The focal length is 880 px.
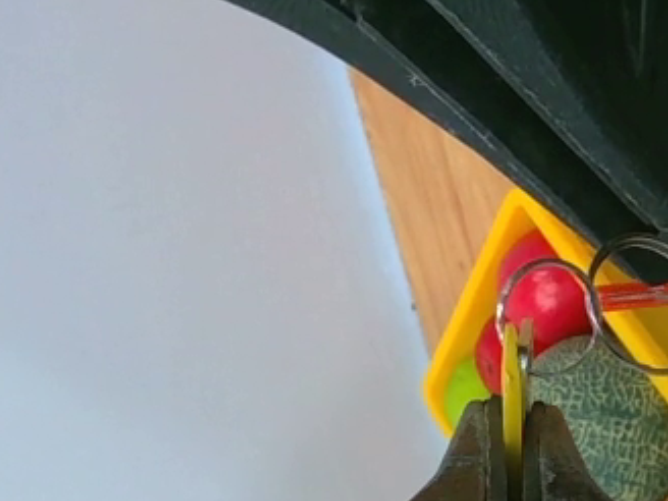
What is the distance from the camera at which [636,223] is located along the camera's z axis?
138mm

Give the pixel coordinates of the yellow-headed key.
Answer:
(512, 373)

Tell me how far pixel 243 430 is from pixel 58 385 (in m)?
0.150

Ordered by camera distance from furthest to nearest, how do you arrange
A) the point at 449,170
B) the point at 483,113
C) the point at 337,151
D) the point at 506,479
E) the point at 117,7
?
the point at 337,151
the point at 117,7
the point at 449,170
the point at 483,113
the point at 506,479

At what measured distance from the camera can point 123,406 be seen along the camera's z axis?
2.472 feet

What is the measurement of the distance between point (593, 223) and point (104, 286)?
66.5 centimetres

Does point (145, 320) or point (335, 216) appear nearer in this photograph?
point (145, 320)

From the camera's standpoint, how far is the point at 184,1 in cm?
82.8

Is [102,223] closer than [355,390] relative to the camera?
Yes

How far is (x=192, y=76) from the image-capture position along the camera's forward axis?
0.821m

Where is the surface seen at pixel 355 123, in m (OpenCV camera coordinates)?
(0.024, -0.121, 0.869)

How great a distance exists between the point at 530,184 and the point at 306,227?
2.300 ft

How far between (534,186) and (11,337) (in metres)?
0.659

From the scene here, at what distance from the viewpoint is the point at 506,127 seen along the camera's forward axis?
0.440 ft

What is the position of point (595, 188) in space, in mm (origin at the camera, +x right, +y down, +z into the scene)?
(42, -10, 137)

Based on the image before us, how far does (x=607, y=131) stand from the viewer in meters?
0.116

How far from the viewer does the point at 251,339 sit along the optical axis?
0.800 meters

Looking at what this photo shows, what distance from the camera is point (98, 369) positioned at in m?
0.753
